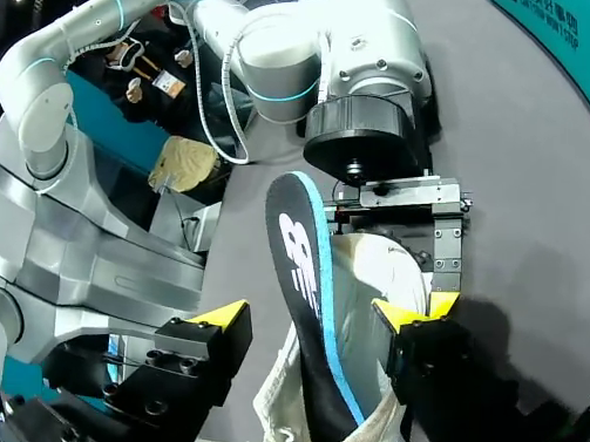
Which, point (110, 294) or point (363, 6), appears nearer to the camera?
point (363, 6)

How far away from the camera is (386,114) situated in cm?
12.1

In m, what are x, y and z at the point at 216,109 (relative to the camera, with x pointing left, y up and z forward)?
(0.459, 0.634, 1.278)

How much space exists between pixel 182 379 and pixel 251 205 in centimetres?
36.3

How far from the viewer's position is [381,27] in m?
0.158

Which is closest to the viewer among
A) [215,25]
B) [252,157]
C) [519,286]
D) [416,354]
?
[416,354]

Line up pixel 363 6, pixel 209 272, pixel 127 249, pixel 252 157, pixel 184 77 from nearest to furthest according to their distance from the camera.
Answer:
pixel 363 6 → pixel 209 272 → pixel 252 157 → pixel 127 249 → pixel 184 77

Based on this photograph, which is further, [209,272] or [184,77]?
[184,77]

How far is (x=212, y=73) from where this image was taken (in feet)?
3.752

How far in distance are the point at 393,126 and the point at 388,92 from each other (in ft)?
0.233

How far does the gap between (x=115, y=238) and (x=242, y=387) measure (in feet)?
1.811

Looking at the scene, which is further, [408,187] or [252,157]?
[252,157]

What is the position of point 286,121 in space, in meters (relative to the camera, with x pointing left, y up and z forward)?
(0.013, 0.146, 0.344)

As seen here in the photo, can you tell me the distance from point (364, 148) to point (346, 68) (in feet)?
0.312

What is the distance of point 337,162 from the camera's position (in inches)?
5.80

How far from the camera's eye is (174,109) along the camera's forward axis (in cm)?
114.0

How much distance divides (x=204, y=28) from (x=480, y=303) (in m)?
0.541

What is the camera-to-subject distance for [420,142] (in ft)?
0.517

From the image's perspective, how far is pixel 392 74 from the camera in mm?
163

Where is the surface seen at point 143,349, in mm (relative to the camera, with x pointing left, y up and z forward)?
(692, -584, 861)

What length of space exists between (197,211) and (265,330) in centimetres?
98.5

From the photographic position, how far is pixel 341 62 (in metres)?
0.177

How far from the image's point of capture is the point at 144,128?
1889 mm
